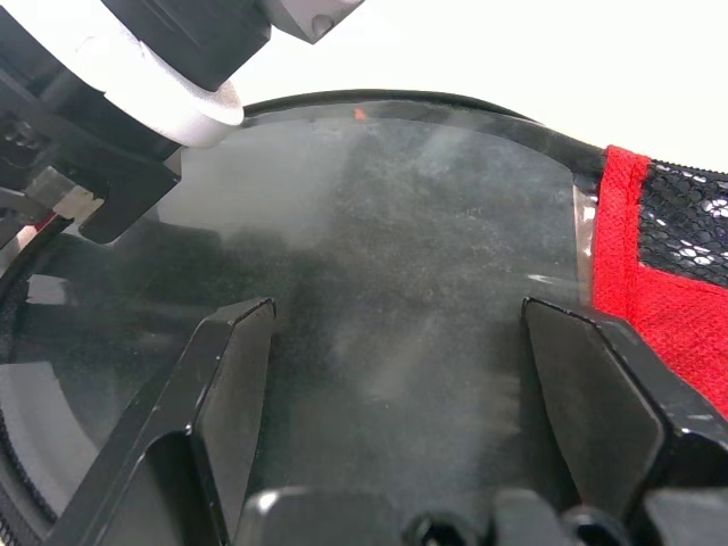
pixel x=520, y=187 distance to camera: 13 centimetres
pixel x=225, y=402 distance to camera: 7 centimetres
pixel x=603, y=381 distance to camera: 7 centimetres
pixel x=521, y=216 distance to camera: 13 centimetres
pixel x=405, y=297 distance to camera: 12 centimetres
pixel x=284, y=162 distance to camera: 15 centimetres
